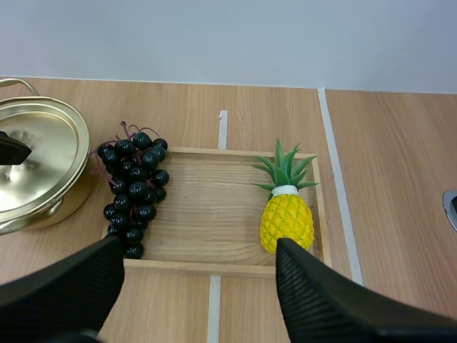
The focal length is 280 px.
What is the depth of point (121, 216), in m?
0.298
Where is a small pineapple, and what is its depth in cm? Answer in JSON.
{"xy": [286, 218], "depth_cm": 28.8}
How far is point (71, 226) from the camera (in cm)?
34.6
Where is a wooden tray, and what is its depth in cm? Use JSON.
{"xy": [203, 230], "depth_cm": 34.0}
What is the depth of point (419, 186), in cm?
38.7
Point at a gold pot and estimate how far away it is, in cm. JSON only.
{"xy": [45, 189], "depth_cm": 29.1}
